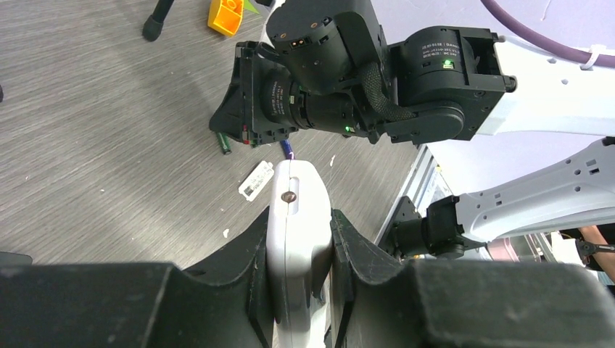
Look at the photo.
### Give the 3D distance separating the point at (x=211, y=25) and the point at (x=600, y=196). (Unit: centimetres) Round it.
~50 cm

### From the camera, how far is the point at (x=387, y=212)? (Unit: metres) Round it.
~0.59 m

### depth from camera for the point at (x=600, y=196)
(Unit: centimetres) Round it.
~32 cm

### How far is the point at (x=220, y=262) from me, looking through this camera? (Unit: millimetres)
~81 mm

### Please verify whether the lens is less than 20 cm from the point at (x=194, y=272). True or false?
True

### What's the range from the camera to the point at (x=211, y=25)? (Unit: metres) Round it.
~0.42 m

